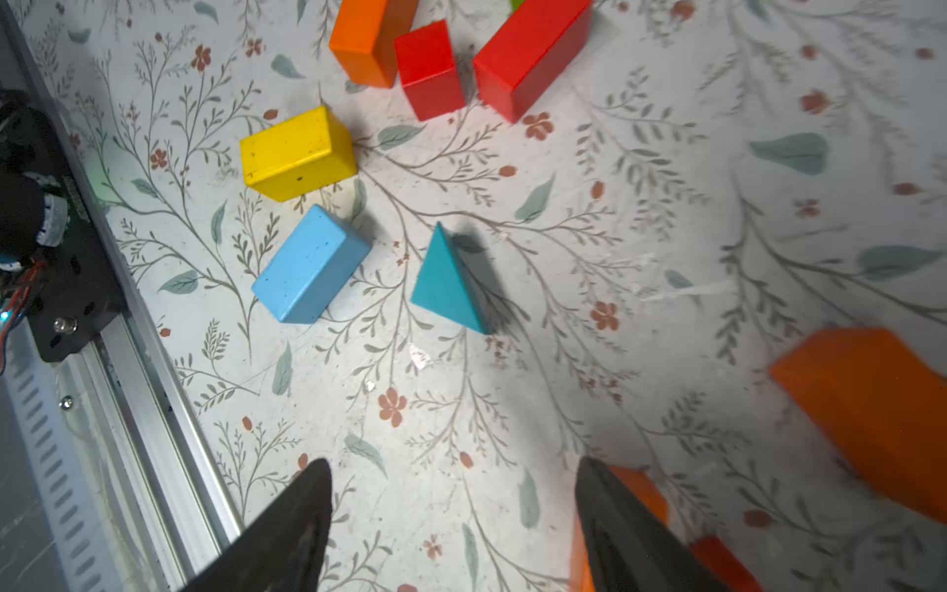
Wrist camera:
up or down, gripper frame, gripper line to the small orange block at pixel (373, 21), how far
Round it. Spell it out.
Thirteen centimetres up.

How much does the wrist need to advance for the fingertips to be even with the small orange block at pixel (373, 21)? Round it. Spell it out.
Sixteen centimetres.

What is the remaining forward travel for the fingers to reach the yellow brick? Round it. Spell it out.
Thirteen centimetres.

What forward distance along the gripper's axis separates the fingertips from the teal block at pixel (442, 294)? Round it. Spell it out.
Eight centimetres.

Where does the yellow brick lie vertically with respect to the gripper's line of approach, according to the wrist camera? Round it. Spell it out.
Seven centimetres up.

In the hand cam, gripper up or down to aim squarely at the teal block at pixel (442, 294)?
Up.

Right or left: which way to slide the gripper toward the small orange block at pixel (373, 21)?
Left.

